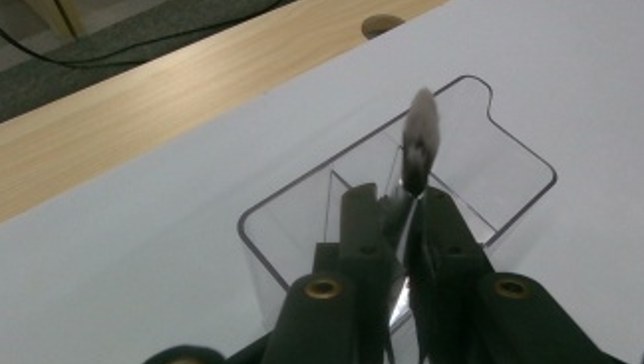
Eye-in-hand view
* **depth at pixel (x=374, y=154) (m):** 0.180
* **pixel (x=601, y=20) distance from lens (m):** 0.398
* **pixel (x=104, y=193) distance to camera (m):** 0.266
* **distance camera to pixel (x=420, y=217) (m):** 0.089
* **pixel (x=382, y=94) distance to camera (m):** 0.326
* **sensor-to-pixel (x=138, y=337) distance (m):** 0.219
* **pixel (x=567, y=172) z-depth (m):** 0.292
